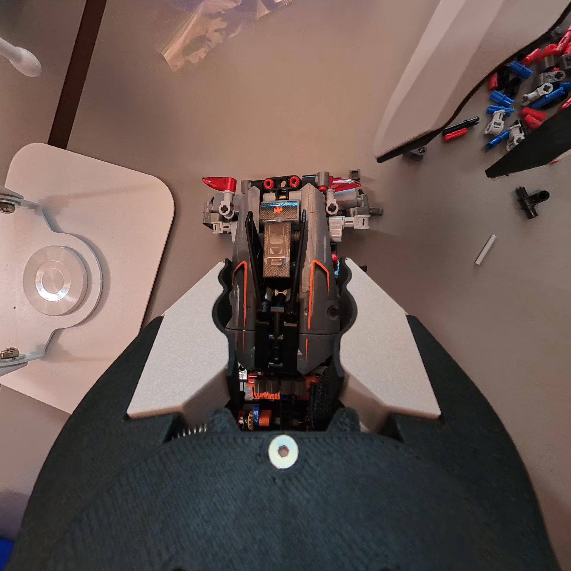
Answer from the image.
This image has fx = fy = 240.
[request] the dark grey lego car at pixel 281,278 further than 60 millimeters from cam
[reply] yes
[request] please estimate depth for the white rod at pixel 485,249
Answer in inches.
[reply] about 7.0 inches
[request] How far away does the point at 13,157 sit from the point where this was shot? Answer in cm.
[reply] about 22.2 centimeters
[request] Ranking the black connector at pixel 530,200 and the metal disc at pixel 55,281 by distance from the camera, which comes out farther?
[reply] the metal disc
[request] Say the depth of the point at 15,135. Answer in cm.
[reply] about 22.6 centimeters
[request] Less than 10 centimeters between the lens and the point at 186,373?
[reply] yes
